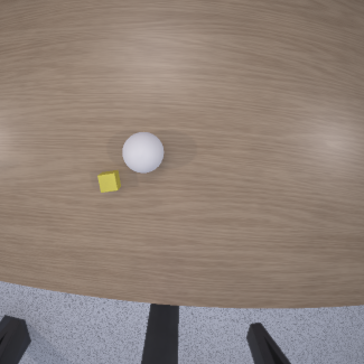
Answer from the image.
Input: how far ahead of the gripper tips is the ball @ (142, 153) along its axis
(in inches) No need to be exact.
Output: Still 12 inches.
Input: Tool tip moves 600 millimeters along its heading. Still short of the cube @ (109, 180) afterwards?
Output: No.
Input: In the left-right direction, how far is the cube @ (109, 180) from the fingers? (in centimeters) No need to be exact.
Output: 6 centimeters to the left or so.
